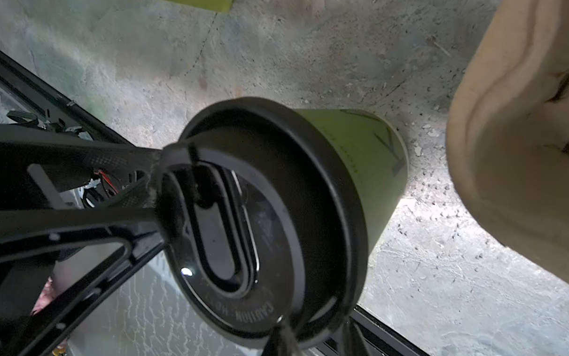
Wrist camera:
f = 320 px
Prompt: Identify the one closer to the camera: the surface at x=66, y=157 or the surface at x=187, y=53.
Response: The surface at x=66, y=157.

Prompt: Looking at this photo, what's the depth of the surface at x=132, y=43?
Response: About 31.6 centimeters.

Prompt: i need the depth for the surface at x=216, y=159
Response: About 9.6 centimeters.

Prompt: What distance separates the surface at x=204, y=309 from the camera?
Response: About 12.2 centimeters.

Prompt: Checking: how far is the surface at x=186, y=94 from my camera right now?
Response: About 28.8 centimeters.

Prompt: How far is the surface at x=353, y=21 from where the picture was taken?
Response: About 18.3 centimeters.

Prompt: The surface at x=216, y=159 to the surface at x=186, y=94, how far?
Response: About 21.3 centimeters.

